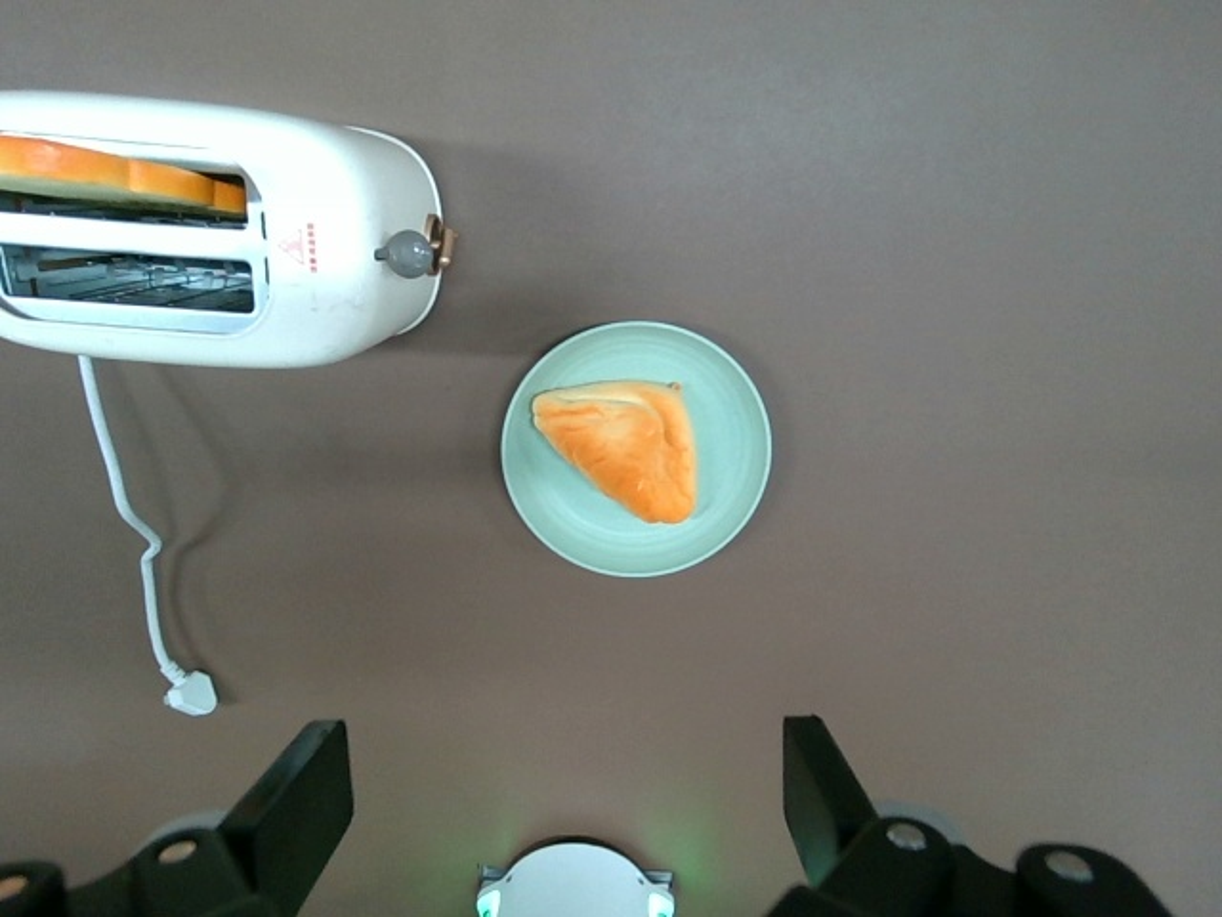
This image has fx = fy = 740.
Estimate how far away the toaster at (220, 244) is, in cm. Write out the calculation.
True size ~ 12.6 cm
Edge pixels: (211, 363), (232, 107)
Size in the image = sqrt((232 - 211)**2 + (363 - 107)**2) = 257 px
Depth = focal length * true size / size in the image = 740 * 12.6 / 257 = 36.3 cm
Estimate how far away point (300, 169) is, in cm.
35.1
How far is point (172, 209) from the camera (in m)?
0.374
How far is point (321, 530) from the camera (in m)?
0.583
